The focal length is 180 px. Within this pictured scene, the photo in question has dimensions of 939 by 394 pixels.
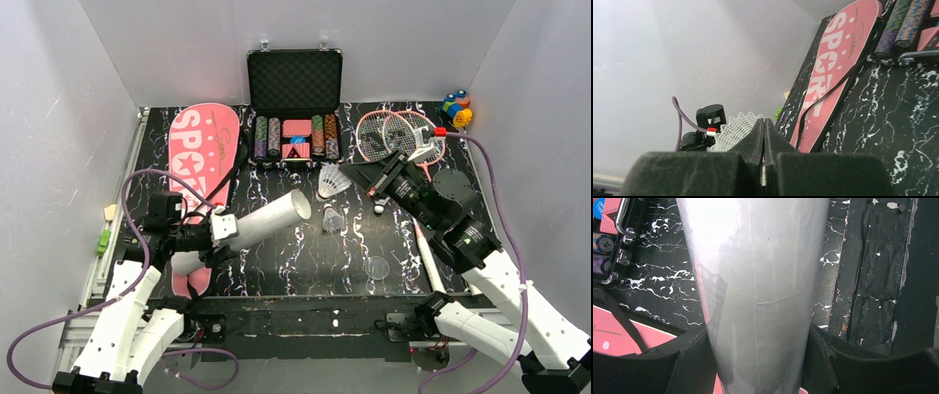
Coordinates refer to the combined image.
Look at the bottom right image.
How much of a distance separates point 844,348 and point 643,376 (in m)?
0.08

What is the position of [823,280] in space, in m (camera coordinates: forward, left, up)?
(0.305, -0.105, 0.031)

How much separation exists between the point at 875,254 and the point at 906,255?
46 mm

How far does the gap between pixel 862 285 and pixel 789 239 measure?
28.6 centimetres

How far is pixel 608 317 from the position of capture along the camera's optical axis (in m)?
0.35

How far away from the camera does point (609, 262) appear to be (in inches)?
13.51

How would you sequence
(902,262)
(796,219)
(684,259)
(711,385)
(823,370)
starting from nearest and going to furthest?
(796,219) < (823,370) < (711,385) < (902,262) < (684,259)

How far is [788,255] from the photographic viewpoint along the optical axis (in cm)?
6.5

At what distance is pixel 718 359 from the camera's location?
96mm

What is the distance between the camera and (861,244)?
30.8 centimetres

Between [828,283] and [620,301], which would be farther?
[620,301]

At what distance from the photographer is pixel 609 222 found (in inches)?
14.65

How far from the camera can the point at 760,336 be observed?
78mm

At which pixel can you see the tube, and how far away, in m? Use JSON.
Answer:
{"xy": [756, 280], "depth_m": 0.066}

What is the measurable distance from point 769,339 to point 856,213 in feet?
1.10

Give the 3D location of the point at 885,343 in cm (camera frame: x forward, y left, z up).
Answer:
(27.9, -19.6, -7.2)

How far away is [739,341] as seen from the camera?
0.08 metres

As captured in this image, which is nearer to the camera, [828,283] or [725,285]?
[725,285]
